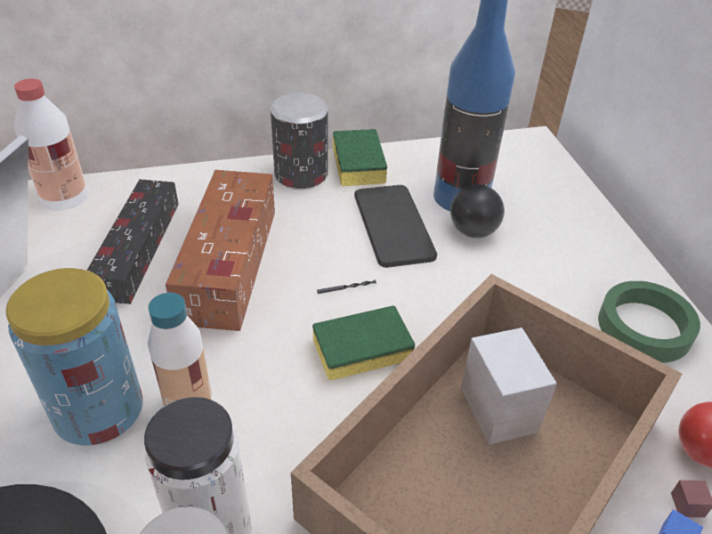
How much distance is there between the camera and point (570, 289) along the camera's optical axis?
0.796m

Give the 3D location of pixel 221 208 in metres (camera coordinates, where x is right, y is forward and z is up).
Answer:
(-0.156, 0.788, 0.068)

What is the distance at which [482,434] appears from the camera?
64.3 cm

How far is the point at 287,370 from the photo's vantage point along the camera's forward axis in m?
0.696

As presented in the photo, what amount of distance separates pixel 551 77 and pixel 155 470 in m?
2.918

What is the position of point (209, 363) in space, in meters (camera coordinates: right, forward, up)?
(-0.151, 0.700, -0.099)

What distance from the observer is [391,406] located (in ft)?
2.004

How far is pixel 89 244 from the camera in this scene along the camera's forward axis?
0.830 meters

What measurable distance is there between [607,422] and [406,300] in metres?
0.247

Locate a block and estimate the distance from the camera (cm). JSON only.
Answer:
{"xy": [506, 385], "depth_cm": 59.0}

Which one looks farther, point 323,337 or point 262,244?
point 262,244

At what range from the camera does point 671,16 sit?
0.801 metres

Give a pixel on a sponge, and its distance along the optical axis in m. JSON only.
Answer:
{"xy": [362, 342], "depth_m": 0.694}

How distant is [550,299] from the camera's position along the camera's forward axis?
783 mm

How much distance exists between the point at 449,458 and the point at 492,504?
0.055 m

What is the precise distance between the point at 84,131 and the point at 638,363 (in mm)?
788

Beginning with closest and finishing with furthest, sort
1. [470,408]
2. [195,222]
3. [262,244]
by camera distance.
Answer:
[470,408] → [195,222] → [262,244]

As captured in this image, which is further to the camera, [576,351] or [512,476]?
[576,351]

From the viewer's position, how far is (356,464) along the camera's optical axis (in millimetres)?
608
